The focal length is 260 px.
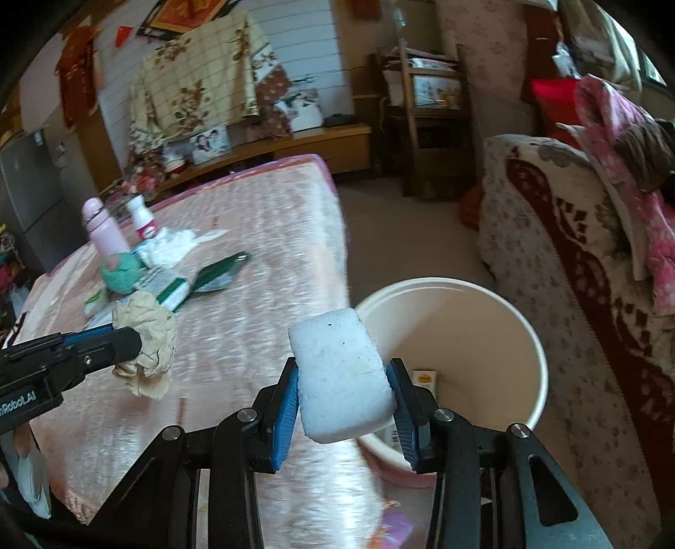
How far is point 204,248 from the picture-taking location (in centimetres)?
36.5

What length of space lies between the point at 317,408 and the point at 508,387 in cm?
32.8

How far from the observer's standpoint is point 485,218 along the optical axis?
760 millimetres

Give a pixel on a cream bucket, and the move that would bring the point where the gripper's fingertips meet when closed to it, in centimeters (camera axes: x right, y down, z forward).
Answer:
(498, 321), offset (22.4, -0.5, 19.2)

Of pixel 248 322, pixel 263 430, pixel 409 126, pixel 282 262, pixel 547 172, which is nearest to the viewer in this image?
pixel 263 430

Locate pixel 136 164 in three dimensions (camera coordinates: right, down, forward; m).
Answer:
(-1.319, -0.876, 1.125)

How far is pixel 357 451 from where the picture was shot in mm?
166

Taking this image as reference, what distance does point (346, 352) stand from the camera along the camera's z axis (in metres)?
0.11

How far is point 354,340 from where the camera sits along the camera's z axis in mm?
111

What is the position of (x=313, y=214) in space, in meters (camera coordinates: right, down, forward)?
(-0.041, -0.129, 0.381)

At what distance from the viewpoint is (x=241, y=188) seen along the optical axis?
55.1 cm

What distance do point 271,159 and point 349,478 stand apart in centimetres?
151.5

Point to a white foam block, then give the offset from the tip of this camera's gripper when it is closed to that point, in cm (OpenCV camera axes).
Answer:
[340,374], offset (-0.1, -0.6, -2.8)

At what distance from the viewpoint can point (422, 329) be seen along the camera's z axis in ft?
1.37

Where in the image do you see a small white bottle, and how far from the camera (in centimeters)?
(141,220), 40.4 centimeters

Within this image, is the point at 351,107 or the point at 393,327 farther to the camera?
the point at 351,107

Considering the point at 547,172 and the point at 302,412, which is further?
the point at 547,172

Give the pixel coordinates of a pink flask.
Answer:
(106, 235)

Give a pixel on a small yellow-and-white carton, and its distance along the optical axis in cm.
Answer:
(425, 378), 47.5 cm

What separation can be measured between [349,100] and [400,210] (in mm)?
855

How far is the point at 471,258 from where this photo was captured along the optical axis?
918 millimetres

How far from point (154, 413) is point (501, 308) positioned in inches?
16.79

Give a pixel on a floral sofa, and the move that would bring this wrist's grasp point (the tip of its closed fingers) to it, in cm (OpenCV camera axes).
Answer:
[561,270], offset (46.6, -9.6, 26.9)
